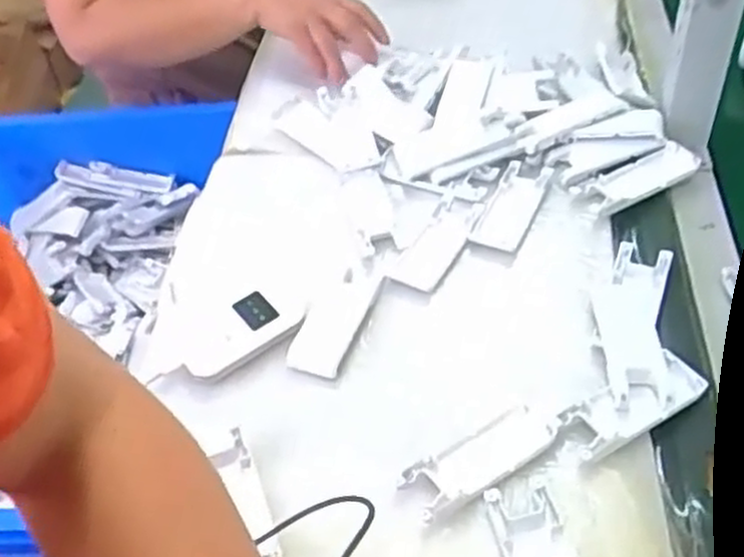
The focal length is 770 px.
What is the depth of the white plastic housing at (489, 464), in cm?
49.4
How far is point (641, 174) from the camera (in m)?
0.667
